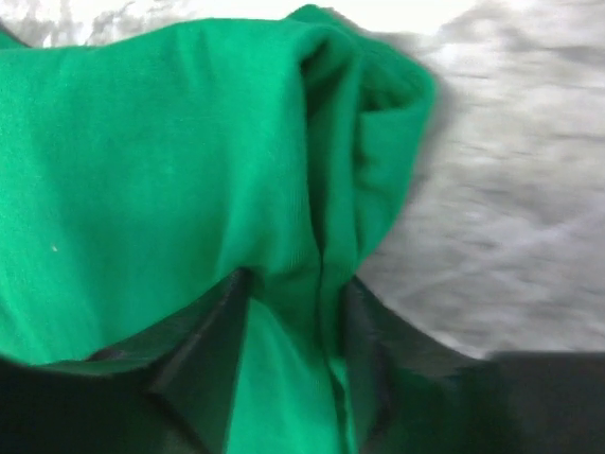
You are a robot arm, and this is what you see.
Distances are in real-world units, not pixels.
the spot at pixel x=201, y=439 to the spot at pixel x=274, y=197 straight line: 6.6 cm
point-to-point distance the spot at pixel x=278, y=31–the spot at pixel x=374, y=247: 6.9 cm
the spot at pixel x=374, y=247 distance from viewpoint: 13.3 cm
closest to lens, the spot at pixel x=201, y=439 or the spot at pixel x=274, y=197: The spot at pixel x=201, y=439
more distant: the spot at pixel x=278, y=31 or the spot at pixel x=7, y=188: The spot at pixel x=7, y=188
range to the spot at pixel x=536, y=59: 10.1 cm
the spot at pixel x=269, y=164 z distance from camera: 12.1 cm
